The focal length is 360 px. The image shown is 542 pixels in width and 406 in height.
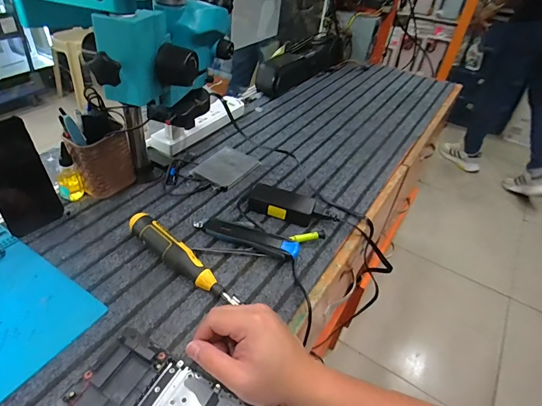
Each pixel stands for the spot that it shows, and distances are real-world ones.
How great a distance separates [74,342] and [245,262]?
0.240 meters

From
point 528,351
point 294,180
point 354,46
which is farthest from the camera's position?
point 528,351

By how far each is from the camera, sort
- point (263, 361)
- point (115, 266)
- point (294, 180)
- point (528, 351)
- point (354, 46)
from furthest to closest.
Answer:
point (528, 351)
point (354, 46)
point (294, 180)
point (115, 266)
point (263, 361)

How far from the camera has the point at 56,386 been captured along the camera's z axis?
14.60 inches

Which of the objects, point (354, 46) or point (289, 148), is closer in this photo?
point (289, 148)

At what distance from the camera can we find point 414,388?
1236 mm

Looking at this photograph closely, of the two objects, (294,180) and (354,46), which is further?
(354,46)

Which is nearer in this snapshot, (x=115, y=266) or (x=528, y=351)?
(x=115, y=266)

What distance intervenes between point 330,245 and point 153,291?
0.277 m

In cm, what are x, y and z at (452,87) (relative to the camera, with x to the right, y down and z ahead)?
(57.3, -36.7, 120.4)

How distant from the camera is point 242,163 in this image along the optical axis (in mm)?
710

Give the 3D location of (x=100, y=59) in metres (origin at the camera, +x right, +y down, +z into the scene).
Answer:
(-0.191, -0.161, 0.393)

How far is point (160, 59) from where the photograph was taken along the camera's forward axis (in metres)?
0.457

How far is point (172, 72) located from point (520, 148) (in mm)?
2675

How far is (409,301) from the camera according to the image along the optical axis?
53.22 inches

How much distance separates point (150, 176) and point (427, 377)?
1.179 meters

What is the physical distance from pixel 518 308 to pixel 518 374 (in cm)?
30.2

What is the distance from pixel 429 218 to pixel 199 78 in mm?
1614

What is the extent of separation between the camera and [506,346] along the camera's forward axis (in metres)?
1.425

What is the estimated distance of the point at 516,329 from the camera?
1.487 metres

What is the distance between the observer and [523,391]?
1.304 m

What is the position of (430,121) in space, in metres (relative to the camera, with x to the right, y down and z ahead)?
(0.421, -0.216, 1.000)

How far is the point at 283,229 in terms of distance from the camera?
0.613 m
